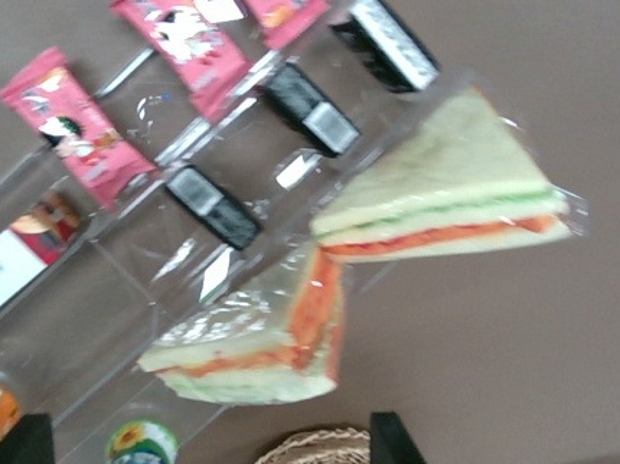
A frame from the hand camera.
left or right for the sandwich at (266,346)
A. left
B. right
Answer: B
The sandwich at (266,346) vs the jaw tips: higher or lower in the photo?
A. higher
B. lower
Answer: A
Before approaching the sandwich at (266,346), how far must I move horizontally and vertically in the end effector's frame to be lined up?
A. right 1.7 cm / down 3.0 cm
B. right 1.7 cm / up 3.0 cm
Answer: A
